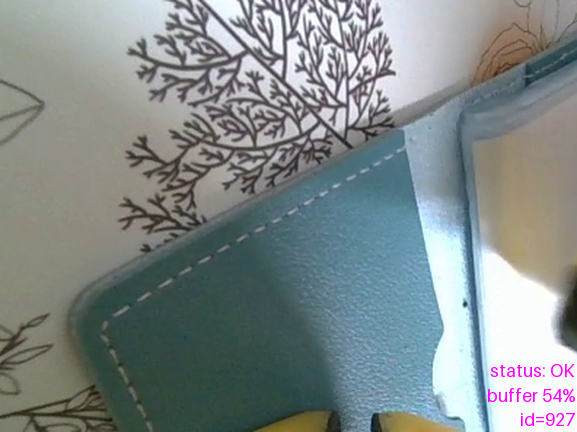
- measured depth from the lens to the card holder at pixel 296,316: 0.087 m
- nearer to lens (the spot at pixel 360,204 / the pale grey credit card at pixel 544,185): the spot at pixel 360,204
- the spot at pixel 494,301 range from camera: 0.125 m
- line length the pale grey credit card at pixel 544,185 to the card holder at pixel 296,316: 0.069 m
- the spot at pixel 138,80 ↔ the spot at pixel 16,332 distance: 0.031 m
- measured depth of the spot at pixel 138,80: 0.067 m
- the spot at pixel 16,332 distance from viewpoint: 0.063 m
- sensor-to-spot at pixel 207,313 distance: 0.077 m
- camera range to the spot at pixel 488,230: 0.116 m
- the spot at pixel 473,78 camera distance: 0.113 m
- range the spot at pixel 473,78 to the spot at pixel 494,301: 0.050 m
